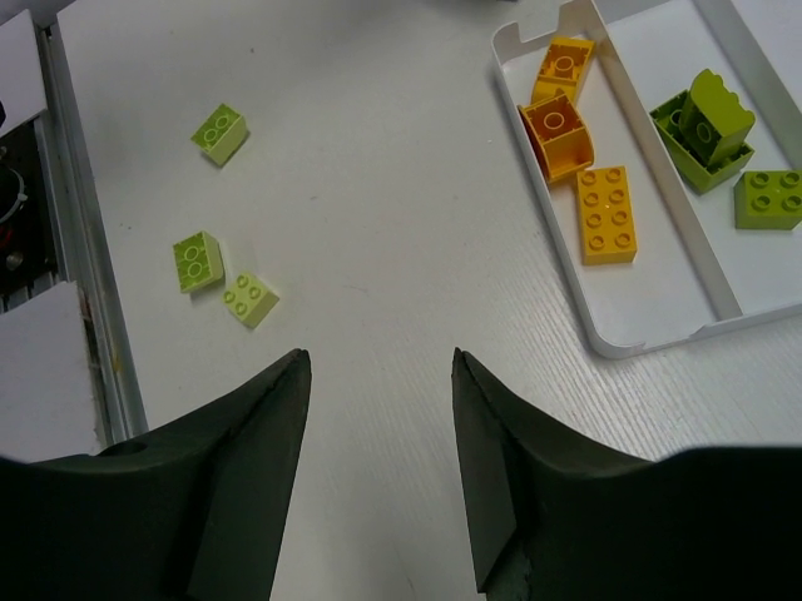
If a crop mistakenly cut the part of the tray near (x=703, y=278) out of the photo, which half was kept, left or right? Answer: left
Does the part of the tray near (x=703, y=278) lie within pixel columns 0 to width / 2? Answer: no
